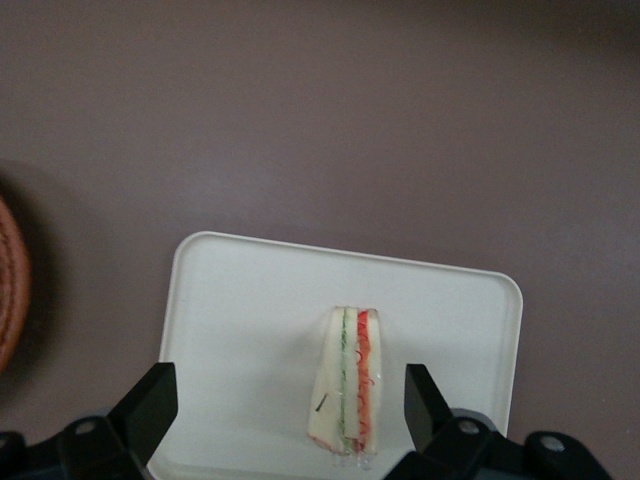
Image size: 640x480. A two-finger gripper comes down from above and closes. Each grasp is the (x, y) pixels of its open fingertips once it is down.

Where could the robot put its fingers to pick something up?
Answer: [[311, 379], [387, 386]]

